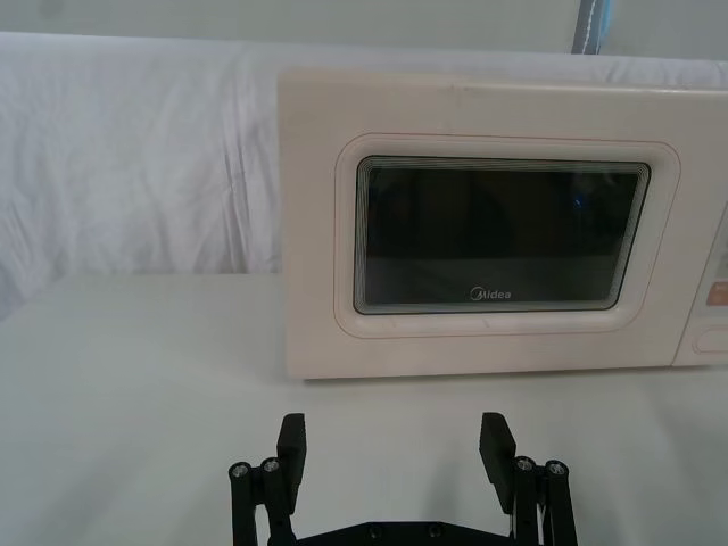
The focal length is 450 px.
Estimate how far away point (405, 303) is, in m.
0.37
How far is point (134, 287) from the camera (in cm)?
58.2
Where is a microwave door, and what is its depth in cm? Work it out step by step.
Location: (501, 228)
Edge pixels: (355, 234), (633, 241)
Span in the image = sqrt((633 - 355)^2 + (241 - 234)^2) = 278 px
Actual span ≈ 22.9 cm
Distance from the camera = focal length * actual span / span in the image = 450 * 22.9 / 278 = 37.1 cm
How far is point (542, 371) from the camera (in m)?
0.40
